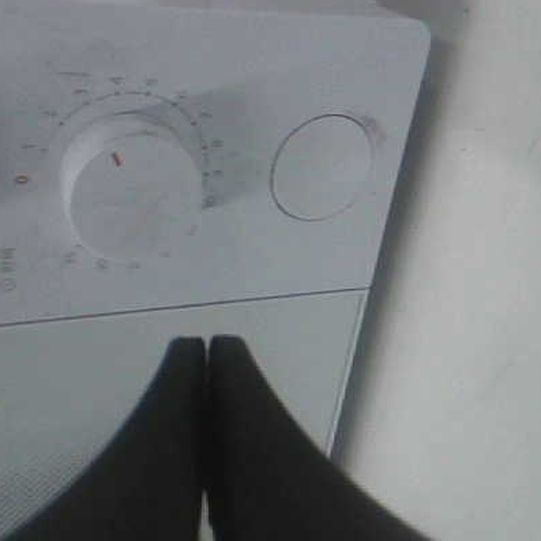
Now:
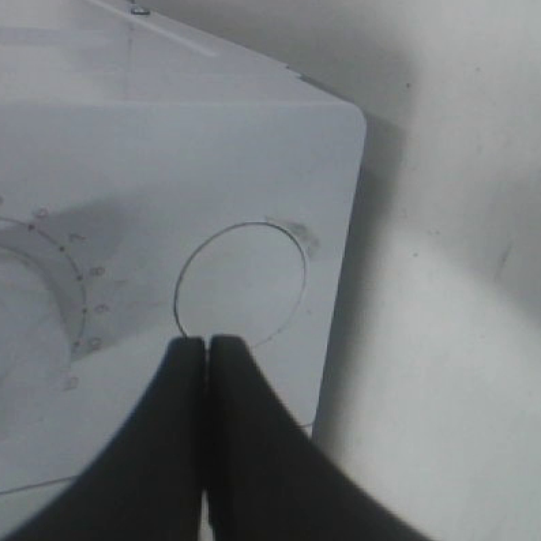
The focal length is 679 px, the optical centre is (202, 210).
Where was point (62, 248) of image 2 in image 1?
[194, 123]
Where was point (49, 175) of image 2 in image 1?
[191, 65]
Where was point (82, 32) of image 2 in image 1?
out of view
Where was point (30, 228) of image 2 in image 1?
[174, 105]
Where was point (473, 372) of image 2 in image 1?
[503, 235]
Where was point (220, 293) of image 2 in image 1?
[306, 170]
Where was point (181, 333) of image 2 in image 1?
[275, 199]
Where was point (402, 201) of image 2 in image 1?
[455, 106]
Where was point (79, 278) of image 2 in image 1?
[205, 147]
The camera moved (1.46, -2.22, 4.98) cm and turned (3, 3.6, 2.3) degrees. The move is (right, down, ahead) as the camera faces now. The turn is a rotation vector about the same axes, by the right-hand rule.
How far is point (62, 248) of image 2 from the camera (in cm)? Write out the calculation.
Same point in image 1: (194, 123)
Lens distortion: small
Without the rotation = (194, 123) rotated by (-3, -3.6, -2.3) degrees = (149, 160)
Parallax in y = 160 - 248 = -88 px
Pixels from centre = 160 - 210 = -50 px
Depth = (focal length × move down - pixels from centre × move ahead) / parallax = (679 × (-2.22) - (-50) × 4.98) / (-88) = (-1507.38 - (-249)) / (-88) = -1258.38 / (-88) = 14.3 cm
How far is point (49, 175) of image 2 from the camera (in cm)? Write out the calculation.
Same point in image 1: (191, 65)
Lens distortion: small
Without the rotation = (191, 65) rotated by (-3, -3.6, -2.3) degrees = (143, 103)
Parallax in x = 143 - 49 = 94 px
Pixels from centre = 143 - 202 = -59 px
Depth = (focal length × move right - pixels from centre × move ahead) / parallax = (679 × 1.46 - (-59) × 4.98) / 94 = (991.34 - (-293.82)) / 94 = 1285.16 / 94 = 13.7 cm
